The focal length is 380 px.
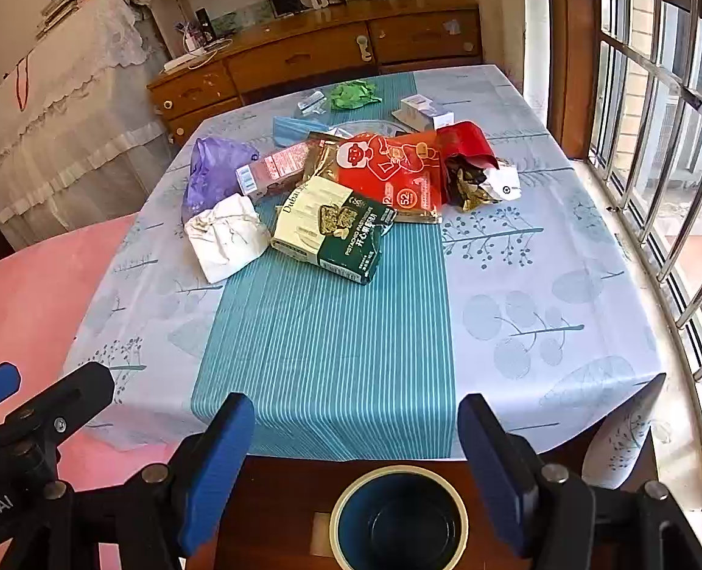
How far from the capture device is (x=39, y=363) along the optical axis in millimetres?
602

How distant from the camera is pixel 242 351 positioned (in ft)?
1.087

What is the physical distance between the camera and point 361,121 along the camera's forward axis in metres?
0.560

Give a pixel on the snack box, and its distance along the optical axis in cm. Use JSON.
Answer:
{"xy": [334, 230], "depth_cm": 32.9}

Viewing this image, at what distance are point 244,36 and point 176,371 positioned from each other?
134.8 centimetres

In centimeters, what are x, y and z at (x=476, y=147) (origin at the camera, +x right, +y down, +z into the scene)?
(12.4, -13.7, 34.0)

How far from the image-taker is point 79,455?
441mm

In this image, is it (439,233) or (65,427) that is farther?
(439,233)

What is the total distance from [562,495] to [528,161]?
0.440m

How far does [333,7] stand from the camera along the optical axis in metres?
1.173

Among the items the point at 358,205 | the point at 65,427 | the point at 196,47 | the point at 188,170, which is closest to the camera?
the point at 65,427

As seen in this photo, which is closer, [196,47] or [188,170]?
[188,170]

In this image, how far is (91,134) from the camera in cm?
116.8

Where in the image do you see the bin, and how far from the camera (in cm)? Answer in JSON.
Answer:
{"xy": [399, 528], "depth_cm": 73.9}

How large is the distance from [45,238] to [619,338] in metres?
2.339

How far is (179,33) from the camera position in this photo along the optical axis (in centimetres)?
118.7

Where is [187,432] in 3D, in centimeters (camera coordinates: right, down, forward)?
(-17.3, 15.4, 34.4)

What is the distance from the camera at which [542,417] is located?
263 mm

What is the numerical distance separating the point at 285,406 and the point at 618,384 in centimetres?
26.9
